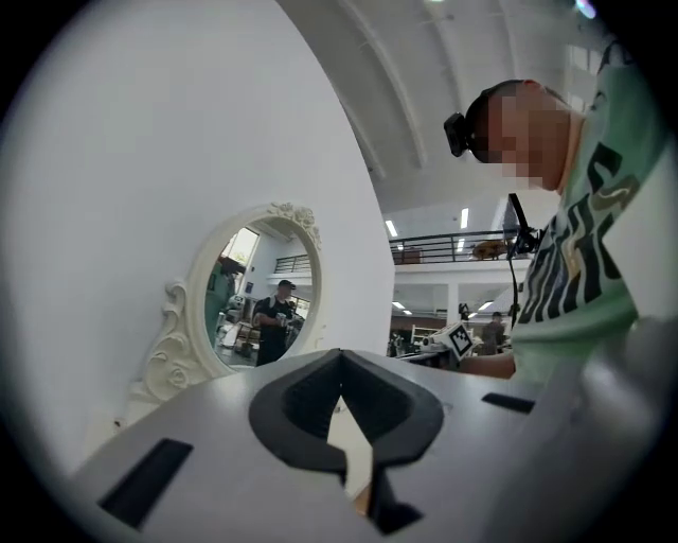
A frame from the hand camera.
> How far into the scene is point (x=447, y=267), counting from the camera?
About 336.0 centimetres from the camera.
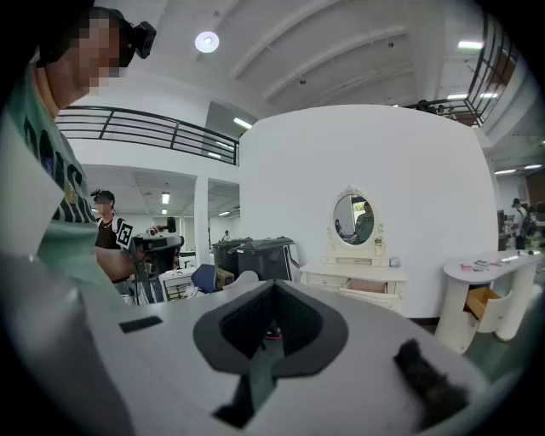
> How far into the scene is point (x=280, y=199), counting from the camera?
About 204.8 centimetres from the camera.
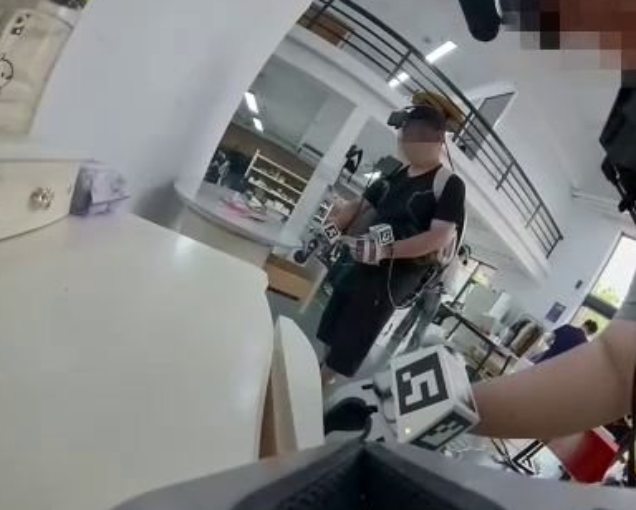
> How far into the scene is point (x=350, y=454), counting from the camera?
About 7.7 centimetres from the camera.
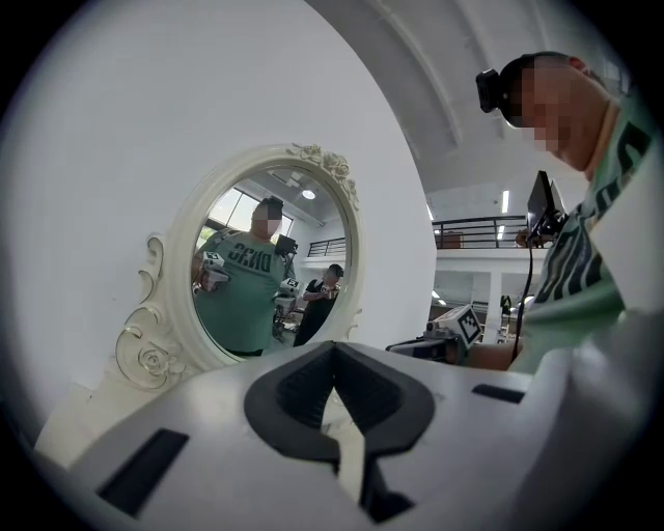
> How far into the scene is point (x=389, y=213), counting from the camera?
About 75.1 centimetres from the camera.
